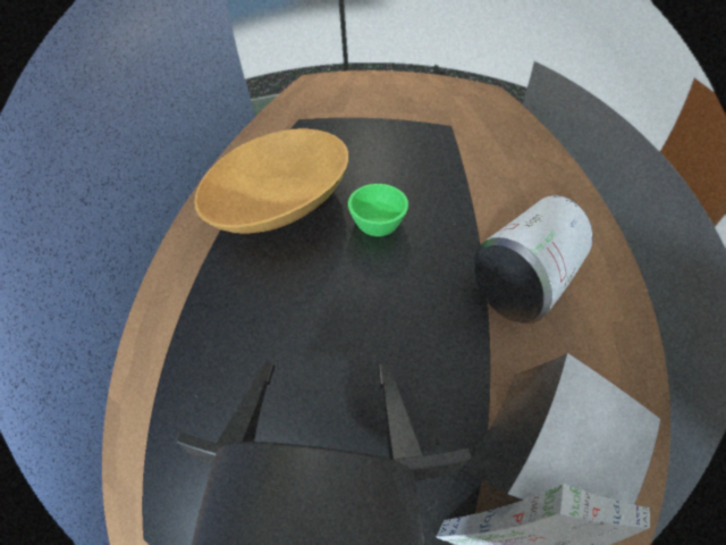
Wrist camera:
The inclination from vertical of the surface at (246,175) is 56 degrees.
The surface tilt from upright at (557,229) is 90 degrees.
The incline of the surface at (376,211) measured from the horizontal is 0 degrees.
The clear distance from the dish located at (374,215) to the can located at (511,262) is 0.072 m.
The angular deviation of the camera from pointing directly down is 31 degrees.
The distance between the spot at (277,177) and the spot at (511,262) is 0.279 m.
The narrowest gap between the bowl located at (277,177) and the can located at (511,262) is 0.134 m.
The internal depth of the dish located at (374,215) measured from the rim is 0.019 m.
